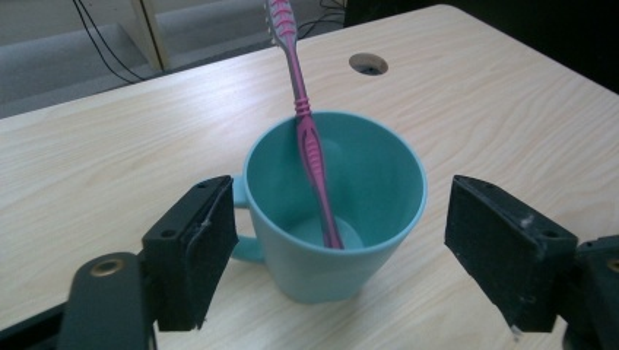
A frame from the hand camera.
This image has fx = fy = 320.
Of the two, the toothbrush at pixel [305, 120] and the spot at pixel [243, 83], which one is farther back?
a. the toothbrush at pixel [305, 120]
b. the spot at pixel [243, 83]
b
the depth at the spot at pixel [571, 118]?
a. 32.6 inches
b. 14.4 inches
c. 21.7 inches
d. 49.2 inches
b
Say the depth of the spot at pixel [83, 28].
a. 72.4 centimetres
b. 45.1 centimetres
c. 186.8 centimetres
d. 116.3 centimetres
d
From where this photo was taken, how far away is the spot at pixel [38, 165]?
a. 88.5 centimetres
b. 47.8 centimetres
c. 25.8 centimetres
c
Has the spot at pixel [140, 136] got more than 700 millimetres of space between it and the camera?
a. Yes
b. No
b
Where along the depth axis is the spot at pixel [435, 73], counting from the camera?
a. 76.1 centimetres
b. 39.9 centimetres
b
